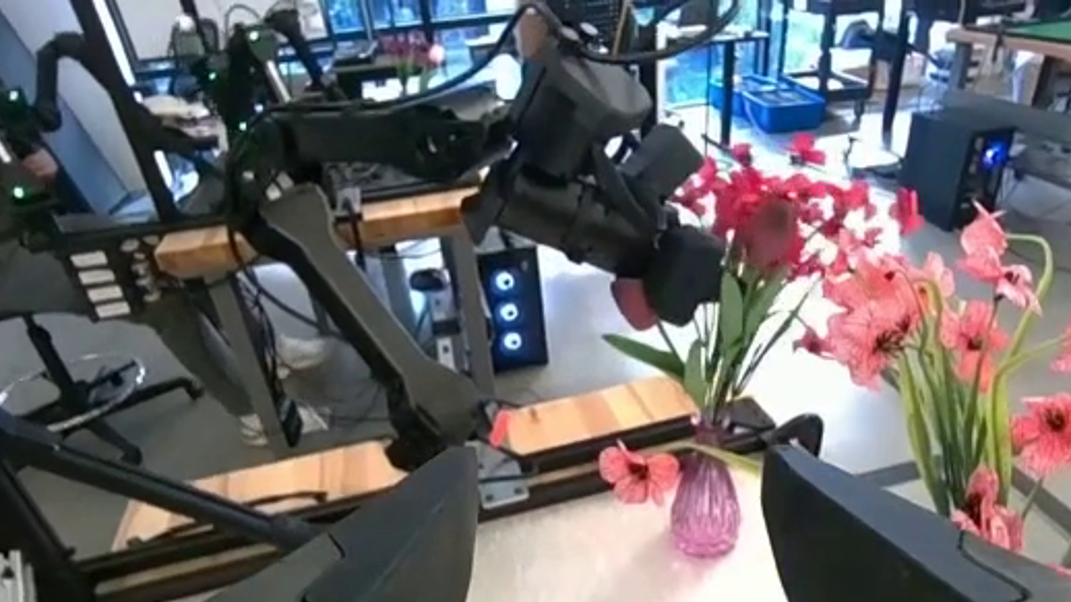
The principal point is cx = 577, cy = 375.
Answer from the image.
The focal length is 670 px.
The camera defines the axes x right, y down, z forward. What's the position of the blossom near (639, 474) relative to it in inches?
=> [1.2, 1.9, 12.0]
What is the camera-relative position of the small purple vase, in inches, with the axes x right, y down, z forward?
=> [4.9, 5.7, 25.5]
